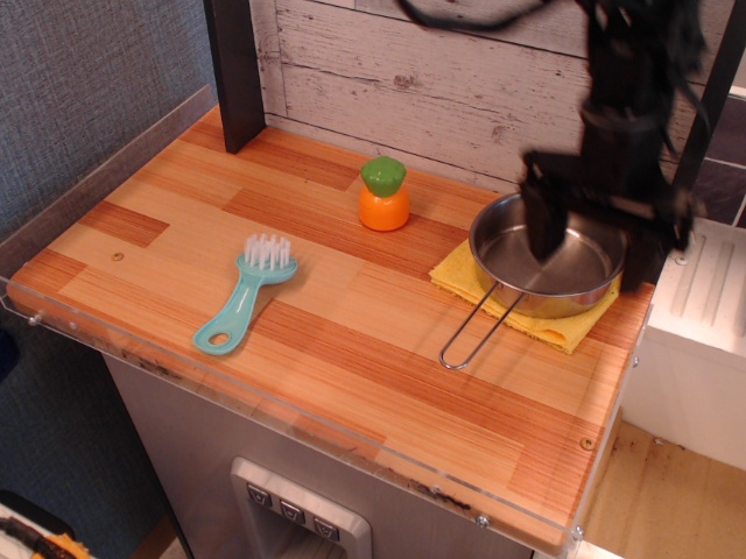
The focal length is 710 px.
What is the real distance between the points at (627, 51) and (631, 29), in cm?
2.1
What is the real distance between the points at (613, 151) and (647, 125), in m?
0.023
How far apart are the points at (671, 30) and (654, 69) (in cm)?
2.3
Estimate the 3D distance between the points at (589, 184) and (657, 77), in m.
0.067
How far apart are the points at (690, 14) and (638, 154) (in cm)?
7.3
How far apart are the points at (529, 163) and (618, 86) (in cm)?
8.2
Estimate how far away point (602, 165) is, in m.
0.369
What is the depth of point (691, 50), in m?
0.330
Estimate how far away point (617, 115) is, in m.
0.346
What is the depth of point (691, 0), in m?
0.303
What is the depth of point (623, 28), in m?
0.340
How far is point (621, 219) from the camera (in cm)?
38.7
